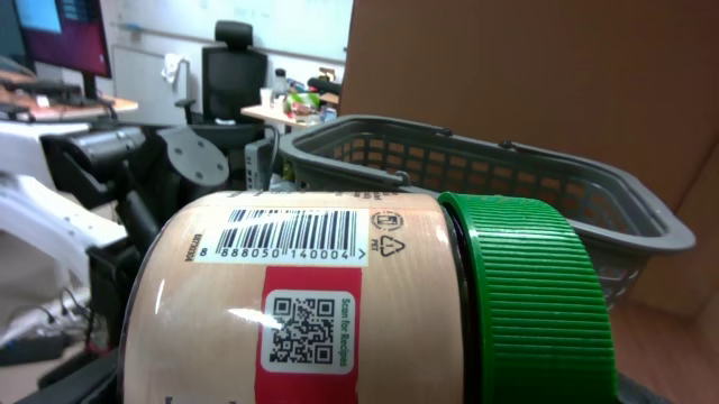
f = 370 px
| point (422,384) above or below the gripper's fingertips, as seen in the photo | below |
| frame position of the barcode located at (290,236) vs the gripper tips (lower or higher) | higher |
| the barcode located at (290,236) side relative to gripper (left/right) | left |
